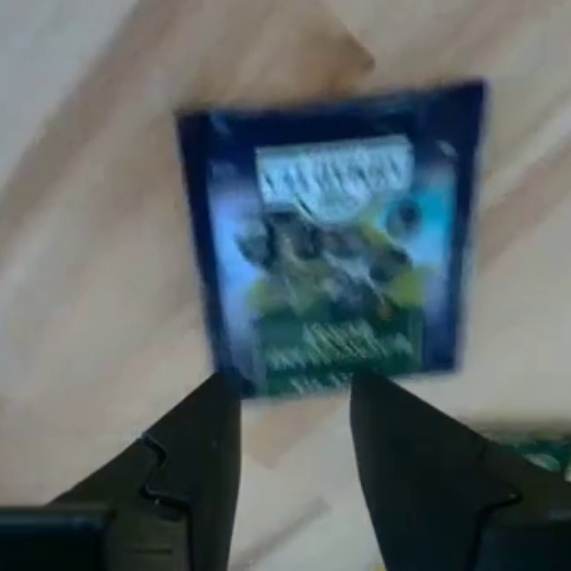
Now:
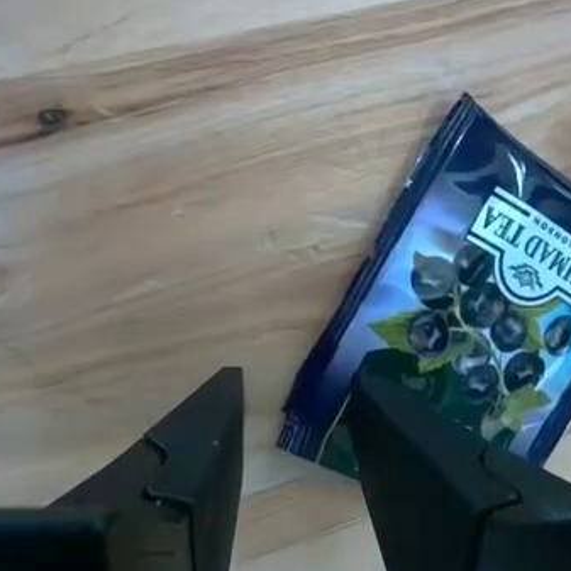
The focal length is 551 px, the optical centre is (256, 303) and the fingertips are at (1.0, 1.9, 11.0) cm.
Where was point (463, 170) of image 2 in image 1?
[221, 155]
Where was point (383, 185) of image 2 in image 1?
[169, 207]
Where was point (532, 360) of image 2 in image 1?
[388, 252]
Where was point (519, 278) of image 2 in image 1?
[329, 205]
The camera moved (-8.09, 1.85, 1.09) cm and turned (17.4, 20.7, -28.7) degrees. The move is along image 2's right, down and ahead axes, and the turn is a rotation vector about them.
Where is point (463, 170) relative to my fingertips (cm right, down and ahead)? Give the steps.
Same point in image 1: (221, 155)
Lens distortion: small
Corrected for the turn = (221, 155) rotated by (-17.4, -20.7, 28.7) degrees = (59, 267)
Disparity in x = 59 - 463 = -404 px
Pixels from centre = 59 - 256 = -197 px
Depth = (focal length · move right - pixels from centre · move ahead) / disparity = (551 · (-8.09) - (-197) · 1.09) / (-404) = (-4457.59 - (-214.73)) / (-404) = -4242.86 / (-404) = 10.5 cm
Right of the camera = (x - centre x) · depth / focal length = (463 - 256) · 10.5 / 551 = 3.9 cm
Down from the camera = (y - centre y) · depth / focal length = (170 - 303) · 10.5 / 551 = -2.5 cm
From the fingertips = (right, down, depth) - fingertips = (3.9, -2.5, 10.5) - (1.0, 1.9, 11.0) = (2.9, -4.4, -0.5) cm
Between the fingers? no
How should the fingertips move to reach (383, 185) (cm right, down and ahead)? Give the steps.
Same point in image 1: (169, 207)
Lens distortion: small
Corrected for the turn = (169, 207) rotated by (-17.4, -20.7, 28.7) degrees = (-23, 283)
Disparity in x = -23 - 383 = -406 px
Pixels from centre = -23 - 256 = -279 px
Depth = (focal length · move right - pixels from centre · move ahead) / disparity = (551 · (-8.09) - (-279) · 1.09) / (-406) = (-4457.59 - (-304.11)) / (-406) = -4153.48 / (-406) = 10.2 cm
Right of the camera = (x - centre x) · depth / focal length = (383 - 256) · 10.2 / 551 = 2.4 cm
Down from the camera = (y - centre y) · depth / focal length = (185 - 303) · 10.2 / 551 = -2.2 cm
From the fingertips = (right, down, depth) - fingertips = (2.4, -2.2, 10.2) - (1.0, 1.9, 11.0) = (1.4, -4.1, -0.8) cm
Between the fingers? no
